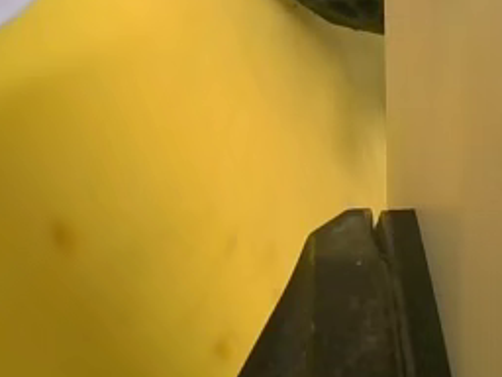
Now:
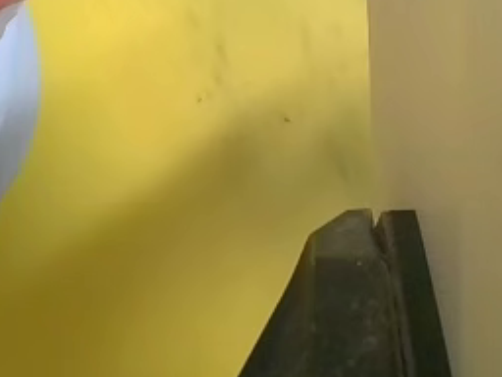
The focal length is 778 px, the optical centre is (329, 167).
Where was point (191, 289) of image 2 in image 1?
[201, 146]
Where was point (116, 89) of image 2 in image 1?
out of view
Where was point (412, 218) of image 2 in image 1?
on the gripper
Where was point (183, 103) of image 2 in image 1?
out of view
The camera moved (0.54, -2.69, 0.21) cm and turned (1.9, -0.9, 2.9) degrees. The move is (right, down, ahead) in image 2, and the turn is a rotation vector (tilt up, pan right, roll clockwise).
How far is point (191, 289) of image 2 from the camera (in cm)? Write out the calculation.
Same point in image 1: (201, 146)
Lens distortion: small
Corrected for the turn = (201, 146) rotated by (-1.9, 0.9, -2.9) degrees = (213, 178)
Parallax in y = 178 - 289 = -111 px
Pixels from centre = 178 - 167 = 11 px
Depth = (focal length × move down - pixels from centre × move ahead) / parallax = (778 × (-2.69) - 11 × 0.21) / (-111) = (-2092.82 - 2.31) / (-111) = -2095.13 / (-111) = 18.9 cm
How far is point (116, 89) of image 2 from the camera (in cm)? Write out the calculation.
Same point in image 1: out of view, so can't triangulate
Depth ≈ 20.7 cm
